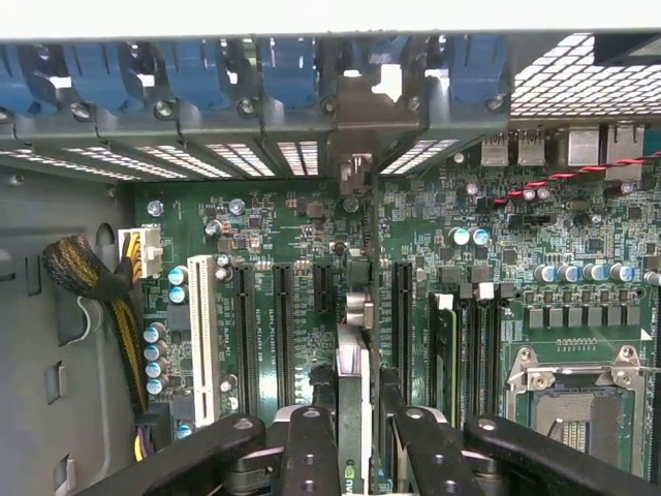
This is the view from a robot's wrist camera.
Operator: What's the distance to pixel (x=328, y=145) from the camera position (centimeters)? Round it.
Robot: Somewhere near 12 centimeters.
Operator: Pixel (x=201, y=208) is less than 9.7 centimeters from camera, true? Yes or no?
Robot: No
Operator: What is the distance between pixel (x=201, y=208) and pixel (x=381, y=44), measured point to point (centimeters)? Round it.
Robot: Looks like 14 centimeters.
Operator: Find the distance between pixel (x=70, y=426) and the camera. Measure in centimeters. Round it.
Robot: That's 16 centimeters.
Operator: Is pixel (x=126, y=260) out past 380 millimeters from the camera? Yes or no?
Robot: No
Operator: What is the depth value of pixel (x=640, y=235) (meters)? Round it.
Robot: Estimated at 0.21 meters.
